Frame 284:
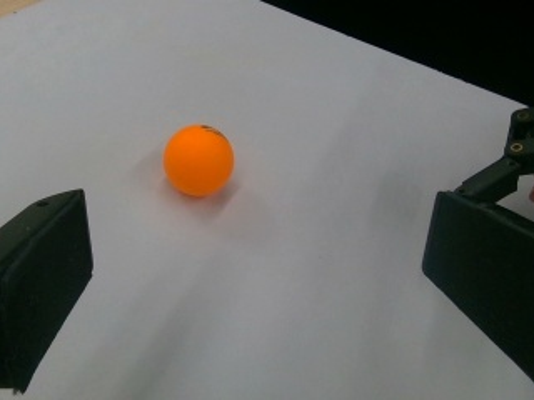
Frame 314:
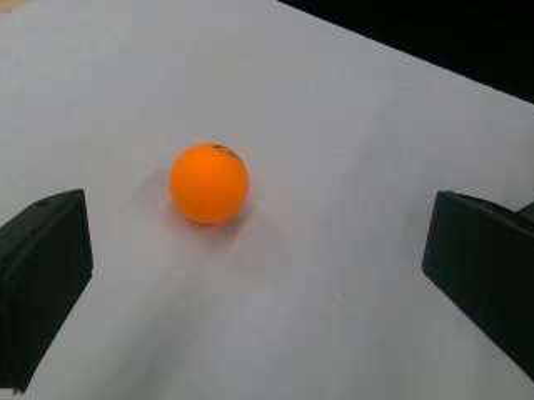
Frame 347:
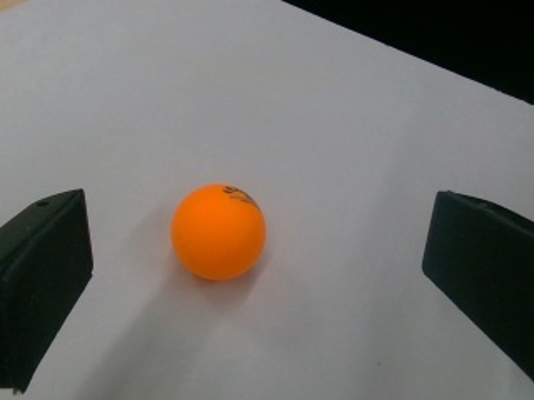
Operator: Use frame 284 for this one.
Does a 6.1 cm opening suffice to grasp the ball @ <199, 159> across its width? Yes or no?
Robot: Yes.
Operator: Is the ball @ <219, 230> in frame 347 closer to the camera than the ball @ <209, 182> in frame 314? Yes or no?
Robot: Yes.
